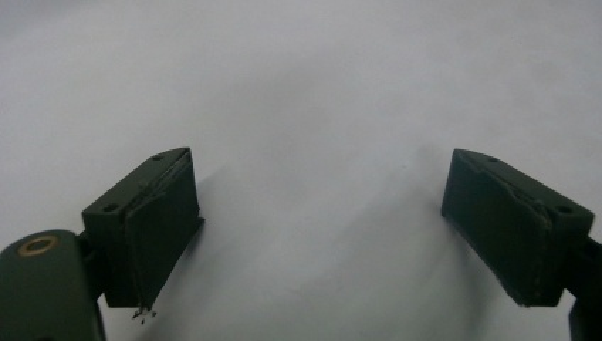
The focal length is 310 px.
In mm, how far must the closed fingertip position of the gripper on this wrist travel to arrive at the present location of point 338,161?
7

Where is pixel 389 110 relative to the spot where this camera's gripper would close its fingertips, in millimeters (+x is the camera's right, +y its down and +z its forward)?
(25, -26, 9)

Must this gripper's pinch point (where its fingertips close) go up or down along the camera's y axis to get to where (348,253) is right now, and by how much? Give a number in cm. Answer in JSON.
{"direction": "down", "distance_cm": 2.5}

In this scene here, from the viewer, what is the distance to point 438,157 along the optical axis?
0.113 metres

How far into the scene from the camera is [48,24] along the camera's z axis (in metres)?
0.135

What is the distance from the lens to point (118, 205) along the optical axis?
6.2 cm

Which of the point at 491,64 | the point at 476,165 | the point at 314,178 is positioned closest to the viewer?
the point at 476,165

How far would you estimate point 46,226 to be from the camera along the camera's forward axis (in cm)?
10.0

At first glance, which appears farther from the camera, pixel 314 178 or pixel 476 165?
pixel 314 178

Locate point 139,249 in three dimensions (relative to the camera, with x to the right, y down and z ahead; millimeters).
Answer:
(-34, 17, 65)

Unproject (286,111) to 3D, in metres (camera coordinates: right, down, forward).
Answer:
(-0.006, -0.023, 0.120)

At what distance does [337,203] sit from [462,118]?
61 mm

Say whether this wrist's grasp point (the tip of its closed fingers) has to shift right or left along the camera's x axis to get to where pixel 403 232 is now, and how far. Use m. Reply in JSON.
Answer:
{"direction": "right", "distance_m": 0.024}

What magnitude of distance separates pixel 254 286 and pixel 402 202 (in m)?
0.056

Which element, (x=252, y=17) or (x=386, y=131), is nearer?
(x=386, y=131)

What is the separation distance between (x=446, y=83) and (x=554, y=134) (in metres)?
0.044

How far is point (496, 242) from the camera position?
2.90 inches

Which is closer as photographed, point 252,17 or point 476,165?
point 476,165

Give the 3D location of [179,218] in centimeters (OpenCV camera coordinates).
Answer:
(-3.2, 1.3, 8.2)

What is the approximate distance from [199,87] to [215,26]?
3.4 centimetres

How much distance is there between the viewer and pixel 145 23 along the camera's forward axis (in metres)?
0.137

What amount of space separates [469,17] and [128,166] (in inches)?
6.26

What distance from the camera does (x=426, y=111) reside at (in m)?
0.121

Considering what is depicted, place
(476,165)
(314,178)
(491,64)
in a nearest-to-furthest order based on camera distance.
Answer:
(476,165)
(314,178)
(491,64)

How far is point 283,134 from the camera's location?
0.116 metres

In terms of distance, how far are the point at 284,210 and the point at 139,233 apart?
4.9cm

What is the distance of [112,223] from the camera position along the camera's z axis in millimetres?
60
